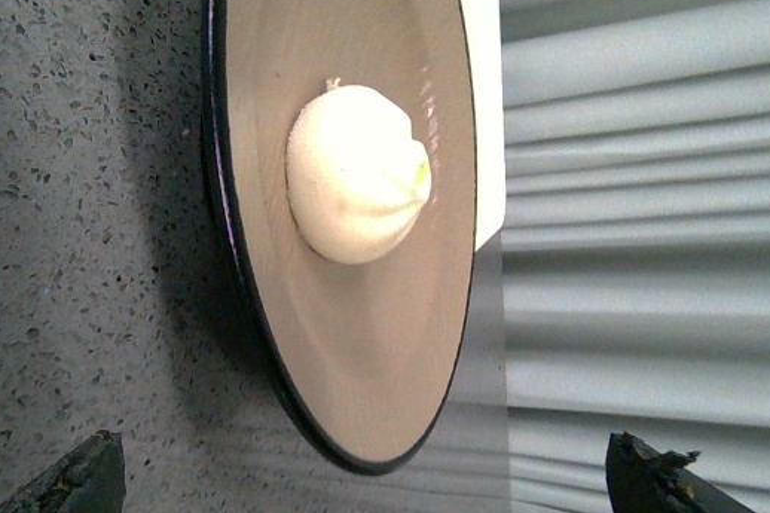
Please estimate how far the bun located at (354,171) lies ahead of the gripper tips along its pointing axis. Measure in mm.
It's 96 millimetres.
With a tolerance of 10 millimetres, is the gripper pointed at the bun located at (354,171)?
No
